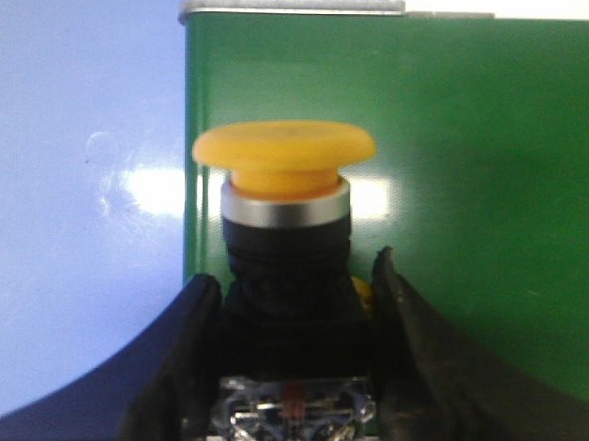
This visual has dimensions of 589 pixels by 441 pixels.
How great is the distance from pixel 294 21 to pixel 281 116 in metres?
0.034

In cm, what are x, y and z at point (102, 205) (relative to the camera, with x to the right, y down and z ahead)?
(-9.5, -0.8, 23.0)

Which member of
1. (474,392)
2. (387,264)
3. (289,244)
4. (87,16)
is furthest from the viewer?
(87,16)

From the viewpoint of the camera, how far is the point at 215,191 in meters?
0.166

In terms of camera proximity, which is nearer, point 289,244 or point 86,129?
point 289,244

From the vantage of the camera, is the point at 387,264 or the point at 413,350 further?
the point at 387,264

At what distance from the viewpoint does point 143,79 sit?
0.227 meters

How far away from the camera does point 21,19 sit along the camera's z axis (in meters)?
0.225

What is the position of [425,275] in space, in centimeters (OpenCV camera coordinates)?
(4.7, 2.0, 16.8)

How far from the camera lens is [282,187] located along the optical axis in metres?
0.104

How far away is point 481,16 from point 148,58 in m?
0.153

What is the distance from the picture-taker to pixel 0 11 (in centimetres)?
22.5

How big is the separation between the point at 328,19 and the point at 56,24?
0.147 meters

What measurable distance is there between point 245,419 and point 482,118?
12.7cm

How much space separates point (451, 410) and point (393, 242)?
100 millimetres

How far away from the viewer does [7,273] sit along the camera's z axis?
0.231 metres

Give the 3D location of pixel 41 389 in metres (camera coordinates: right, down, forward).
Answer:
(-0.126, 0.084, 0.235)

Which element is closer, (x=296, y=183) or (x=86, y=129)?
(x=296, y=183)

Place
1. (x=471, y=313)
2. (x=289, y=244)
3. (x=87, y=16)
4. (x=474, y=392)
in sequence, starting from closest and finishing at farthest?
(x=474, y=392), (x=289, y=244), (x=471, y=313), (x=87, y=16)

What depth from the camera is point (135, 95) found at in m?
0.227

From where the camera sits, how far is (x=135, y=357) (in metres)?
0.082

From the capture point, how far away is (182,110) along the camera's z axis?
227 millimetres

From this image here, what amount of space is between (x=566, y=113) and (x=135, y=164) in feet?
0.619
